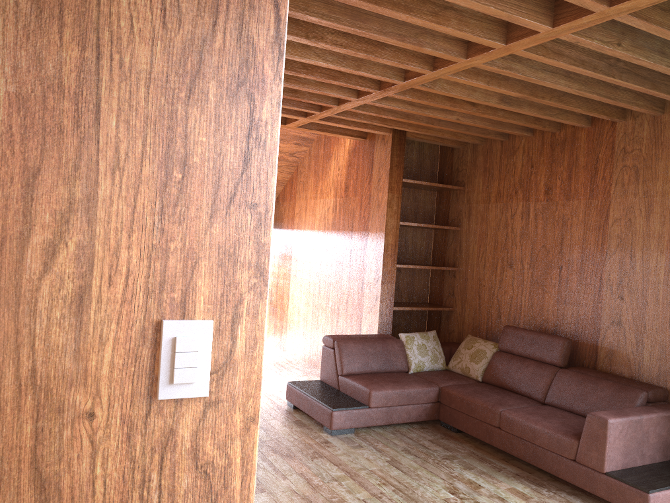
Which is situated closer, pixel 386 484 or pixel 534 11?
pixel 534 11

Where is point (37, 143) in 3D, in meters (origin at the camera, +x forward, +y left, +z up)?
(0.84, 0.42, 0.15)

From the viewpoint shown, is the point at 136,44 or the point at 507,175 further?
the point at 507,175

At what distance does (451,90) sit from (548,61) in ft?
2.66

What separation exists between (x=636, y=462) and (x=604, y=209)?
173 cm

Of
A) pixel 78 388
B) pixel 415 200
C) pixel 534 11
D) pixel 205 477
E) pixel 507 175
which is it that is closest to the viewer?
pixel 78 388

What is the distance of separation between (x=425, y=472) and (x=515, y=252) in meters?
2.15

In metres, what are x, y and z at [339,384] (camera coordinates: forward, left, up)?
(4.48, -0.04, -1.02)

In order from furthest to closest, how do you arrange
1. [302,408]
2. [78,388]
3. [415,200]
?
[415,200] → [302,408] → [78,388]

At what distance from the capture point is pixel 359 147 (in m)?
5.58

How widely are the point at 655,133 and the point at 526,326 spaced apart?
68.2 inches

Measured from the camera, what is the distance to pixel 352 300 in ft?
18.1

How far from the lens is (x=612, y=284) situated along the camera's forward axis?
4030mm

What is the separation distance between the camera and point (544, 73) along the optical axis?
128 inches

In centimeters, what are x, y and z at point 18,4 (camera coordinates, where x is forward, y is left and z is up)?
(82, 44, 34)

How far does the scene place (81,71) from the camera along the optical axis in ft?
2.82

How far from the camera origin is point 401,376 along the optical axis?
451 cm

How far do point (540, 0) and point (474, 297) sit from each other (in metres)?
3.19

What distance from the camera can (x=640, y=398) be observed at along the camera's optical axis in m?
3.49

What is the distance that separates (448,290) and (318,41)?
325 cm

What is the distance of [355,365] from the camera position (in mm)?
4525

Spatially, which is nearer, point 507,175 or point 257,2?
point 257,2

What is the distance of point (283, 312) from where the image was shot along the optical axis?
274 inches
